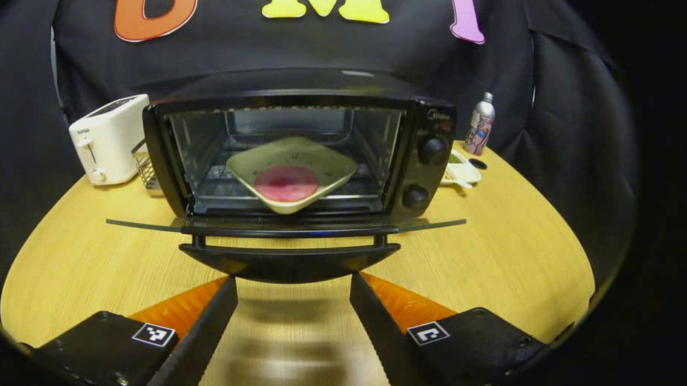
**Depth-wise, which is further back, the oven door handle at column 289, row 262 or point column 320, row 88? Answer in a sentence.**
Between the oven door handle at column 289, row 262 and point column 320, row 88, the greater distance from the camera belongs to point column 320, row 88.

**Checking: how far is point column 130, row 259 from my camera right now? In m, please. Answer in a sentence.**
Seen from the camera, point column 130, row 259 lies at a depth of 0.197 m.

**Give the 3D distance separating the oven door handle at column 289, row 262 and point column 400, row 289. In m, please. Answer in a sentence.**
A straight line from the oven door handle at column 289, row 262 to point column 400, row 289 would be 0.068 m long.

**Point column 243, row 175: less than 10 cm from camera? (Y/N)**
N

